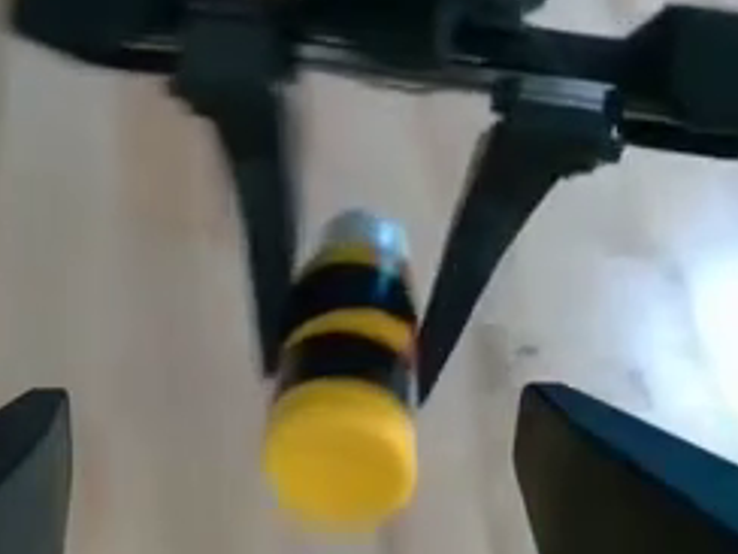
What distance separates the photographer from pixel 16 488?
0.081 metres

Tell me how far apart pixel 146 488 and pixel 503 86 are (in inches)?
6.21

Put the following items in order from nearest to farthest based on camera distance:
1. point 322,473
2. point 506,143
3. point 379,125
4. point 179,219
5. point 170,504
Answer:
point 322,473 → point 506,143 → point 170,504 → point 179,219 → point 379,125

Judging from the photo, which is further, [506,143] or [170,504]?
[170,504]

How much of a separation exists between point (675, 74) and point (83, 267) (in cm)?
19.9

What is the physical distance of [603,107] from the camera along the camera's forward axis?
233 millimetres

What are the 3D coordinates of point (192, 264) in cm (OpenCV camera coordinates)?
(-6.4, -0.4, 35.1)

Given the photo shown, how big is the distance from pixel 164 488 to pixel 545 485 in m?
0.206

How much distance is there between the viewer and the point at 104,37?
0.224 m

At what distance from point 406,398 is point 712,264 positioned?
303 millimetres

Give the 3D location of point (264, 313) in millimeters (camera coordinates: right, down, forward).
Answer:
(-27, 9, 254)

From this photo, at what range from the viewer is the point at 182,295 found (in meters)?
0.342

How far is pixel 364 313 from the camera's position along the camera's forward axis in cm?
23.6

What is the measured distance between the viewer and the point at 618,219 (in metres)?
0.474

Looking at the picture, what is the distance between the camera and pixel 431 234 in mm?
415

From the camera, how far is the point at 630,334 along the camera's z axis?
17.02 inches

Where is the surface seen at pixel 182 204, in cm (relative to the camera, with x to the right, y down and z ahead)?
(-7.0, -2.7, 36.5)

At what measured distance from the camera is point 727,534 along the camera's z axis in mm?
80

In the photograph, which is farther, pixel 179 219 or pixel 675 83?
pixel 179 219

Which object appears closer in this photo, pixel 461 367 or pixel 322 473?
pixel 322 473

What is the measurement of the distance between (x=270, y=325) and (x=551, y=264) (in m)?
0.208

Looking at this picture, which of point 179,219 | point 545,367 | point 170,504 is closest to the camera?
point 170,504

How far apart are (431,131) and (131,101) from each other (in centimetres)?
13.9
